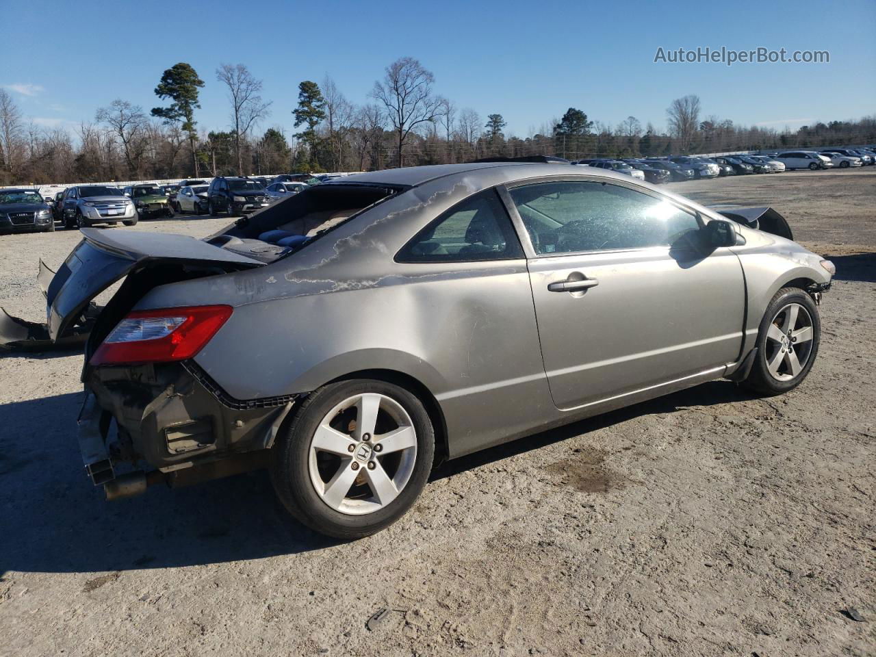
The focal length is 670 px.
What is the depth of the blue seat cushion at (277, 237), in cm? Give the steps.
Opposite edges: (259, 235), (294, 235)
Real span ≈ 20.5 cm
Apparent span = 294 − 259 = 35 px
Depth = focal length × real span / apparent span = 670 × 20.5 / 35 = 392.4 cm
